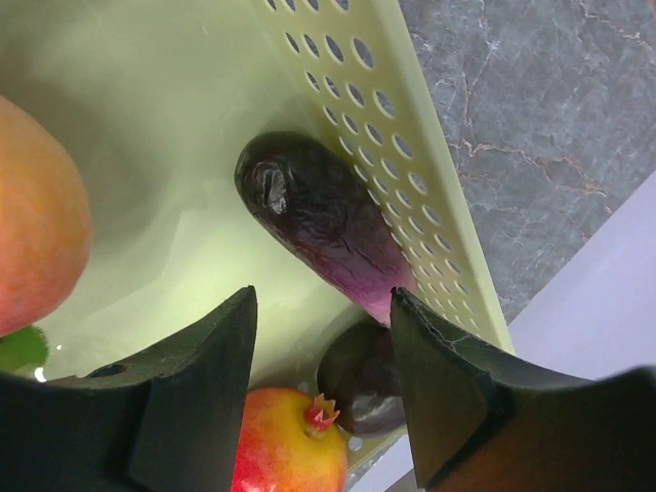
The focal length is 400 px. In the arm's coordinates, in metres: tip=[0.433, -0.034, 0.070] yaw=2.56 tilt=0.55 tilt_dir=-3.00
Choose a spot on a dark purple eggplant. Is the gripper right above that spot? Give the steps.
Dark purple eggplant: at (318, 221)
Where the gripper would land: (299, 260)
Gap right in the picture ~ 0.006 m
Gap up in the picture ~ 0.020 m
Picture right, in the arm's axes = (cos(yaw), sin(yaw)) = (cos(2.56), sin(2.56)) = (-0.836, 0.549)
Picture up, in the arm's axes = (-sin(yaw), cos(yaw)) = (-0.549, -0.836)
Move = gap right * picture right + gap up * picture up = 0.006 * (-0.836, 0.549) + 0.020 * (-0.549, -0.836) = (-0.016, -0.013) m
Target = tip + move = (0.433, -0.034) + (-0.016, -0.013) = (0.417, -0.047) m
Distance to move = sqrt((-0.016)**2 + (-0.013)**2) = 0.021 m
Lined up (within 0.02 m)? 0.021 >= 0.02, so no
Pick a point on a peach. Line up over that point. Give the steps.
Peach: at (37, 246)
Where the gripper would land: (299, 260)
Gap right in the picture ~ -0.079 m
Gap up in the picture ~ 0.039 m
Picture right, in the arm's axes = (cos(yaw), sin(yaw)) = (cos(2.56), sin(2.56)) = (-0.836, 0.549)
Picture up, in the arm's axes = (-sin(yaw), cos(yaw)) = (-0.549, -0.836)
Move = gap right * picture right + gap up * picture up = -0.079 * (-0.836, 0.549) + 0.039 * (-0.549, -0.836) = (0.045, -0.076) m
Target = tip + move = (0.433, -0.034) + (0.045, -0.076) = (0.478, -0.110) m
Distance to move = sqrt(0.045**2 + (-0.076)**2) = 0.088 m
Lined up before the move (within 0.02 m)? 0.088 >= 0.02, so no
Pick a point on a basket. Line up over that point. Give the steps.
Basket: at (395, 139)
Where the gripper would land: (299, 260)
Gap right in the picture ~ 0.023 m
Gap up in the picture ~ 0.056 m
Picture right, in the arm's axes = (cos(yaw), sin(yaw)) = (cos(2.56), sin(2.56)) = (-0.836, 0.549)
Picture up, in the arm's axes = (-sin(yaw), cos(yaw)) = (-0.549, -0.836)
Move = gap right * picture right + gap up * picture up = 0.023 * (-0.836, 0.549) + 0.056 * (-0.549, -0.836) = (-0.050, -0.034) m
Target = tip + move = (0.433, -0.034) + (-0.050, -0.034) = (0.383, -0.068) m
Distance to move = sqrt((-0.050)**2 + (-0.034)**2) = 0.060 m
Lined up before the move (within 0.02 m)? 0.060 >= 0.02, so no
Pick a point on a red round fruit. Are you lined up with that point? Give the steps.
Red round fruit: at (292, 440)
Where the gripper would land: (299, 260)
Gap right in the picture ~ -0.013 m
Gap up in the picture ~ -0.096 m
Picture right, in the arm's axes = (cos(yaw), sin(yaw)) = (cos(2.56), sin(2.56)) = (-0.836, 0.549)
Picture up, in the arm's axes = (-sin(yaw), cos(yaw)) = (-0.549, -0.836)
Move = gap right * picture right + gap up * picture up = -0.013 * (-0.836, 0.549) + (-0.096) * (-0.549, -0.836) = (0.064, 0.073) m
Target = tip + move = (0.433, -0.034) + (0.064, 0.073) = (0.497, 0.039) m
Distance to move = sqrt(0.064**2 + 0.073**2) = 0.097 m
Lined up (within 0.02 m)? 0.097 >= 0.02, so no
